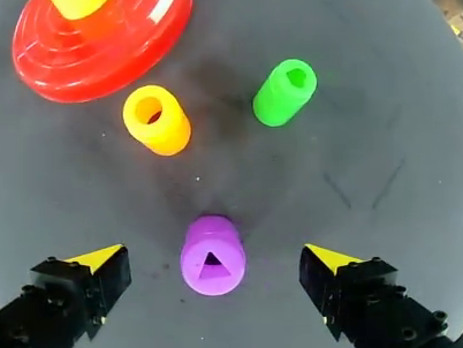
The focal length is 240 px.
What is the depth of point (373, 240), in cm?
16.7
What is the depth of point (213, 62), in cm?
16.8
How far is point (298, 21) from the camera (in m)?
0.174
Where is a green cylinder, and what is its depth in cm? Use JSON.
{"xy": [285, 91], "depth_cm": 11.5}
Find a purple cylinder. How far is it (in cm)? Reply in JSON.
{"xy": [212, 256], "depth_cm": 10.8}
